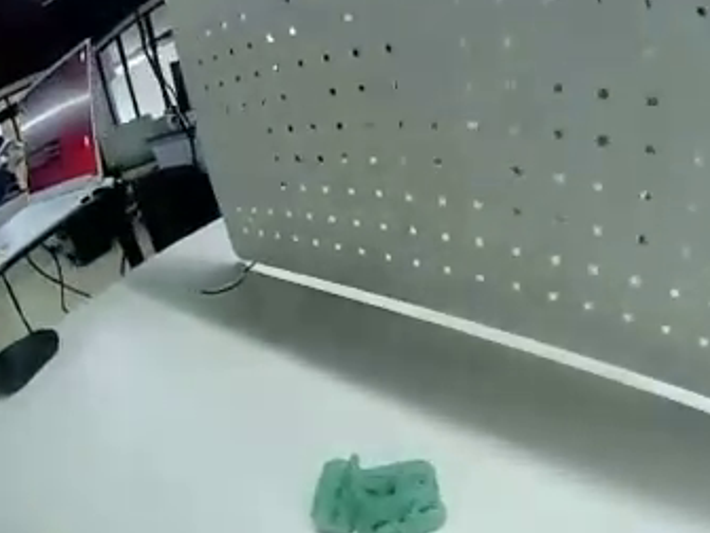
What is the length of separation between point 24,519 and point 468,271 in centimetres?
36.6

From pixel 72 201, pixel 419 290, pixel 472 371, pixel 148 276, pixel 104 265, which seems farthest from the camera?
pixel 104 265

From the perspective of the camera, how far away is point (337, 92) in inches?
11.70

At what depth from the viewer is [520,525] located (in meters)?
0.180

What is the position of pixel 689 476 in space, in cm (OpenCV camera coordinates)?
(18.7, 10.5, 17.6)

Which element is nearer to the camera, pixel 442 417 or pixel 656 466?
pixel 656 466

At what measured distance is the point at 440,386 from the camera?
27.9cm

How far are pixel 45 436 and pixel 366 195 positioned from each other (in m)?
0.331

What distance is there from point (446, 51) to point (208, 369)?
285 millimetres

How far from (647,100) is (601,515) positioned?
207 millimetres

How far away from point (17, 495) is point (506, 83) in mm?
432

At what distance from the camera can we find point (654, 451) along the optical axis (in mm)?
197

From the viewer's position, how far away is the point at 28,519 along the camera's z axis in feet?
0.710

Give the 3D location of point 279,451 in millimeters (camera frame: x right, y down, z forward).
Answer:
(-46, 110, 251)

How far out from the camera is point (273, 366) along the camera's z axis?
326 mm

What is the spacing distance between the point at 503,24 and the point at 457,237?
14.3 centimetres

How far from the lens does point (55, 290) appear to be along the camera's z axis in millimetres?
2640

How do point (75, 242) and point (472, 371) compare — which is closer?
point (472, 371)

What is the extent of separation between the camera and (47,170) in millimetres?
696

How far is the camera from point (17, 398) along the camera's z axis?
0.351 meters

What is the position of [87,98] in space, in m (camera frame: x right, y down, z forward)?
(-0.408, -0.284, 0.577)

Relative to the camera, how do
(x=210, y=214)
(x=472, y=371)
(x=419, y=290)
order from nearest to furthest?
1. (x=472, y=371)
2. (x=419, y=290)
3. (x=210, y=214)

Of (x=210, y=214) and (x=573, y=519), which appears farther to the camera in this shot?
(x=210, y=214)
